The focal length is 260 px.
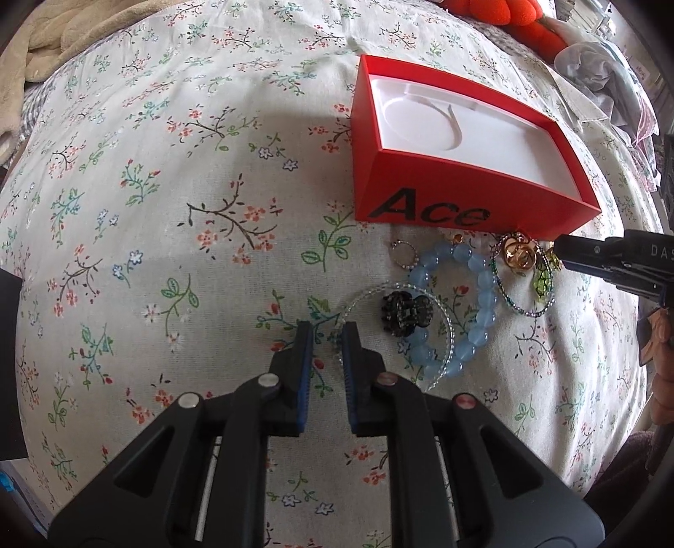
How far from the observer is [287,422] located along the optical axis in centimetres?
6.4

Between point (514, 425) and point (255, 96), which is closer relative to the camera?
point (514, 425)

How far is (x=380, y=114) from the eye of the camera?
0.13 metres

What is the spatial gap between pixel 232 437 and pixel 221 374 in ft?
0.22

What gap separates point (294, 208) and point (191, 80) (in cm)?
19.0

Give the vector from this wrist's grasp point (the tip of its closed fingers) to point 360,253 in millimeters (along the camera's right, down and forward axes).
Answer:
(19, -41, 11)

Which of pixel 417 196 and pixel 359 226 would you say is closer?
pixel 417 196

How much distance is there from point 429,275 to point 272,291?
0.09m

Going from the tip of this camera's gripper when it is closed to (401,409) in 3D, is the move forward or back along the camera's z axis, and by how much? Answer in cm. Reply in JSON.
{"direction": "back", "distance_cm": 6.8}

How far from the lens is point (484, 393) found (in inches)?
4.56

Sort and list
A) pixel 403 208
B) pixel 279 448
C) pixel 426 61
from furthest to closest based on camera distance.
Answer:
pixel 426 61, pixel 403 208, pixel 279 448

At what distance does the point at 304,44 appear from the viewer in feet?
0.76

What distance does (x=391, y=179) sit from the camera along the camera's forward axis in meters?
0.11

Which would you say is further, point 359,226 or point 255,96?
point 255,96

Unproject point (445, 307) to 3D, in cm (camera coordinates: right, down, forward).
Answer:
(6.8, 2.3, 13.6)

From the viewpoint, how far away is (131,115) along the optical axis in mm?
157

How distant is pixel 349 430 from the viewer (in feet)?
0.36

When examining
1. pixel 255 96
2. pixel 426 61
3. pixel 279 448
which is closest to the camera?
pixel 279 448

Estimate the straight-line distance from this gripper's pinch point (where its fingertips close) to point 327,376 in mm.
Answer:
22

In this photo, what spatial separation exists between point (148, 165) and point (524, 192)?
236 millimetres

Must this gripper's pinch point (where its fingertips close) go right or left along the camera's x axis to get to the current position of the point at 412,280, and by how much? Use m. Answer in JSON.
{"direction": "right", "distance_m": 0.048}

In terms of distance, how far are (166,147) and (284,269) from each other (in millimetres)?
131

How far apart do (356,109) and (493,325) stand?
0.15 m

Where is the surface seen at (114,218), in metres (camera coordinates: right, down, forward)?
(-0.138, -0.031, 0.127)

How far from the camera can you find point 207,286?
0.12 meters

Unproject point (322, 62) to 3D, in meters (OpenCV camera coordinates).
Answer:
(-0.003, -0.196, 0.194)

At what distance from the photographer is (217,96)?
170 mm
